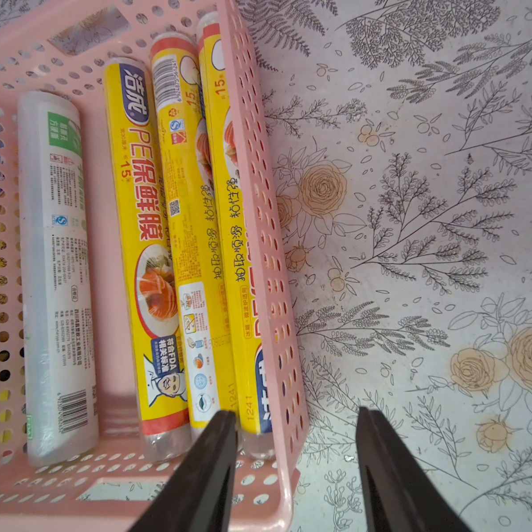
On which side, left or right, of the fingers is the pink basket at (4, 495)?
Left.

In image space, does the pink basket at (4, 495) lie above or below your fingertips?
Below.

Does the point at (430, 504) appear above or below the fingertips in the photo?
Below.

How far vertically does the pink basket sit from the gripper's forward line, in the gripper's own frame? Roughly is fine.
15 cm down.

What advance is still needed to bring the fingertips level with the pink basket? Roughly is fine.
6 cm.

